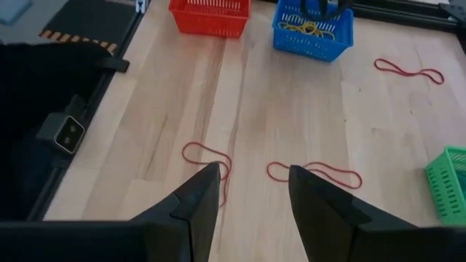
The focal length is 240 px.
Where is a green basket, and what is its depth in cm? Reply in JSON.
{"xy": [445, 171], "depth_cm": 33.8}
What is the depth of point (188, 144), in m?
0.371
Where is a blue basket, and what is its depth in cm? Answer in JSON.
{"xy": [321, 48], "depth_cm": 44.9}
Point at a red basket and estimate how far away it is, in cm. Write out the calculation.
Location: (214, 17)
Opposite edges: (175, 18), (247, 18)
Size in pixels = 247 - 175 = 72 px
Real size ≈ 13.7 cm
Depth = focal length · real size / size in pixels = 240 · 13.7 / 72 = 45.7 cm
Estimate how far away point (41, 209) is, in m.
0.309
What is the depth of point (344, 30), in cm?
47.5
